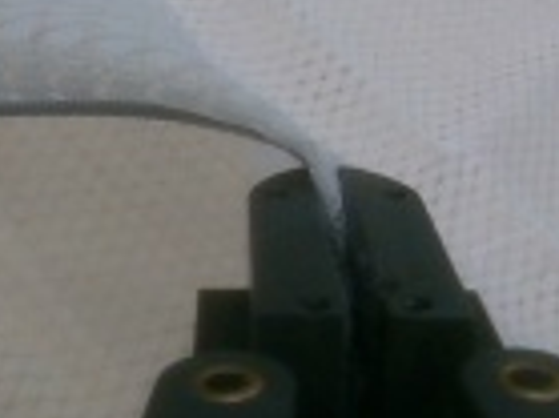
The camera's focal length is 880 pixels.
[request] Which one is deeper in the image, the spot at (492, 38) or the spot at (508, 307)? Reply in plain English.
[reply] The spot at (492, 38).
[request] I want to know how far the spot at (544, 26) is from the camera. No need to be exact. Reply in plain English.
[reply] The spot at (544, 26) sits about 33 cm away.
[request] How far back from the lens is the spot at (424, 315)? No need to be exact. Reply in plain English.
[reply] Estimated at 8 cm.
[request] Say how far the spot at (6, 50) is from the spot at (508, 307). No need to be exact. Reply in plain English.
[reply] Roughly 17 cm in a straight line.
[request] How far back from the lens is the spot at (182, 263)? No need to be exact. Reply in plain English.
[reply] About 23 cm.
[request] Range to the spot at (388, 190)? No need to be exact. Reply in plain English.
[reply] Maybe 11 cm.
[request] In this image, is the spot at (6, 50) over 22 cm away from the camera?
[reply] Nope
